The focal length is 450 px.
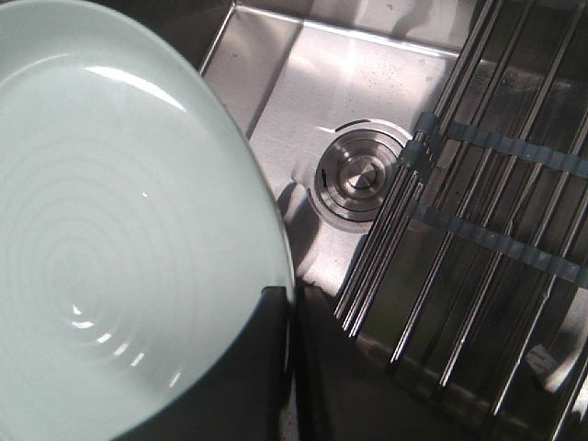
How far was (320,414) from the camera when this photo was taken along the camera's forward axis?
0.07m

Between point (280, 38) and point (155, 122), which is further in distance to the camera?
point (280, 38)

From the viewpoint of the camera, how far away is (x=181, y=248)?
149mm

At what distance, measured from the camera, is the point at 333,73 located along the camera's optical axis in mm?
555

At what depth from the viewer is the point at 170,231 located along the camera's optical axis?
151mm

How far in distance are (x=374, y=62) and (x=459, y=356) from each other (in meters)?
0.34

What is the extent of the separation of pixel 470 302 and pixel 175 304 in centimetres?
31.4

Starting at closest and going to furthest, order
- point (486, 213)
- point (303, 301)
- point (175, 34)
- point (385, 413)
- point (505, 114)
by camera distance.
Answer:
1. point (385, 413)
2. point (303, 301)
3. point (486, 213)
4. point (505, 114)
5. point (175, 34)

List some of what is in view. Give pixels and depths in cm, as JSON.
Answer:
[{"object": "steel drain", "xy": [357, 175], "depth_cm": 51.4}]

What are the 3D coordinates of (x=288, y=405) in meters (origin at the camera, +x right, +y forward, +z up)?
(0.000, 0.120, -0.053)

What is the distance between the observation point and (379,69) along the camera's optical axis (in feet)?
1.74

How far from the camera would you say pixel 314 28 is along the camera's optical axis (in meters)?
0.57

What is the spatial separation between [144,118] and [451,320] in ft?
1.16

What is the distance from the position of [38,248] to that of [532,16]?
0.38 metres

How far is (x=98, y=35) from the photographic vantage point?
0.471ft

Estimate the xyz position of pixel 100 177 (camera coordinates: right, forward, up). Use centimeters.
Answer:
(-6.6, 15.8, 0.9)

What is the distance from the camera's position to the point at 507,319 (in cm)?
38.3
